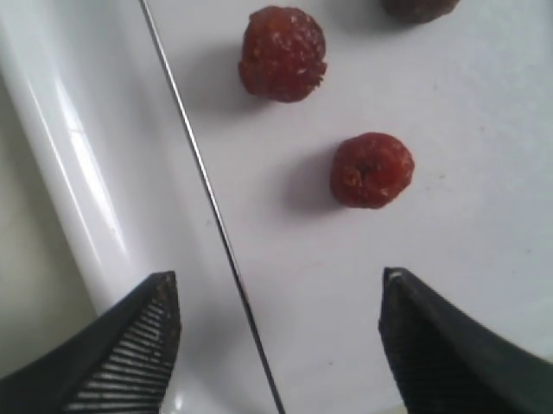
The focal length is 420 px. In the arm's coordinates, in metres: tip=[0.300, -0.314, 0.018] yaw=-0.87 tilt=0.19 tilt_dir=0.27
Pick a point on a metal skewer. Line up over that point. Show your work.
Metal skewer: pixel (164, 60)
Spot straight below the gripper: (272, 261)
Gap right in the image ~ -0.036 m
Gap up in the image ~ 0.068 m
Image right, in the arm's axes = (cos(yaw), sin(yaw)) = (cos(-0.87), sin(-0.87)) = (0.645, -0.764)
Image up, in the arm's axes = (-sin(yaw), cos(yaw)) = (0.764, 0.645)
Move = gap right * image right + gap up * image up = -0.036 * (0.645, -0.764) + 0.068 * (0.764, 0.645) = (0.029, 0.071) m
Target = tip + move = (0.300, -0.314) + (0.029, 0.071) = (0.329, -0.243) m
Length of the move = sqrt(0.029**2 + 0.071**2) = 0.077 m
Lined up before the move (within 0.02 m)? 0.077 >= 0.02, so no
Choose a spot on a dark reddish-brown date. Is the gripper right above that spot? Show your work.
Dark reddish-brown date: pixel (373, 166)
Spot straight below the gripper: (272, 261)
Gap right in the image ~ 0.030 m
Gap up in the image ~ 0.035 m
Image right, in the arm's axes = (cos(yaw), sin(yaw)) = (cos(-0.87), sin(-0.87)) = (0.645, -0.764)
Image up, in the arm's axes = (-sin(yaw), cos(yaw)) = (0.764, 0.645)
Move = gap right * image right + gap up * image up = 0.030 * (0.645, -0.764) + 0.035 * (0.764, 0.645) = (0.046, 0.000) m
Target = tip + move = (0.300, -0.314) + (0.046, 0.000) = (0.346, -0.314) m
Length of the move = sqrt(0.046**2 + 0.000**2) = 0.046 m
Lined up (within 0.02 m)? 0.046 >= 0.02, so no
